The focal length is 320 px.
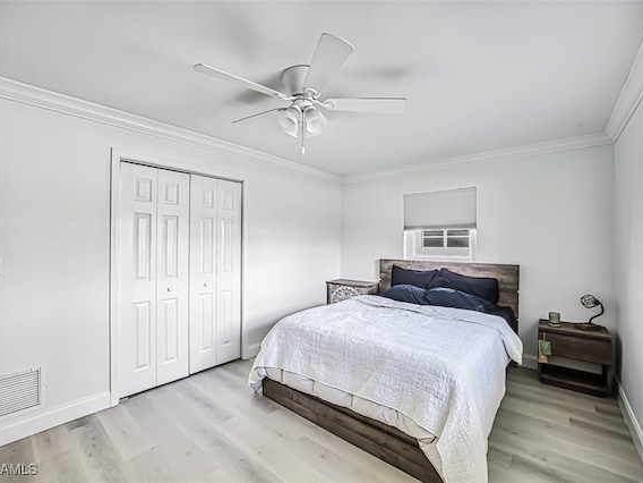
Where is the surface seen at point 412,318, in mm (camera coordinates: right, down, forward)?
(822, 690, 2861)

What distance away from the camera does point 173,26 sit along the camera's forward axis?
160 cm

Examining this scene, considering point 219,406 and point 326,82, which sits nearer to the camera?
point 326,82

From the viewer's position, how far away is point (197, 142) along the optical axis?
3172 millimetres

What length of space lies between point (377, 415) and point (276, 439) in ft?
2.45

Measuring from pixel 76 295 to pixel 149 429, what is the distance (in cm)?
115

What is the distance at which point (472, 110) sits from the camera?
8.32 ft

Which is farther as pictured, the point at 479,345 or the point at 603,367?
the point at 603,367

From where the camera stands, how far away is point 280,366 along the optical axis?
8.44 feet

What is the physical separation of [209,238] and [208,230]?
9cm

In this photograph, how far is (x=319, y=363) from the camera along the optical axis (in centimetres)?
233

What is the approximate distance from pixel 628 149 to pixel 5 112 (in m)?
4.56

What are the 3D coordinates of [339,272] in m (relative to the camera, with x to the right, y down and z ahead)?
(0.28, 0.51, 5.14)

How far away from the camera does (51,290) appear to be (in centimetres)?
232

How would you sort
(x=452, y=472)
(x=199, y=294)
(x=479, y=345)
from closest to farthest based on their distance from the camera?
(x=452, y=472), (x=479, y=345), (x=199, y=294)

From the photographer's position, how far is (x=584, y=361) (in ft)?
9.44

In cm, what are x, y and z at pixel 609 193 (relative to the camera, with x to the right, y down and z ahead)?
(277, -46, 306)

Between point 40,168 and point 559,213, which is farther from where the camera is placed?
point 559,213

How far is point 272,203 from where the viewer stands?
13.1 feet

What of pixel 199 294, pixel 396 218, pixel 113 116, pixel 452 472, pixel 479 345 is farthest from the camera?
pixel 396 218

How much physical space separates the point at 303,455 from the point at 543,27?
8.98 feet

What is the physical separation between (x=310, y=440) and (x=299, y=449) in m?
0.12

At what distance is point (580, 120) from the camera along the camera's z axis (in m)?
2.73
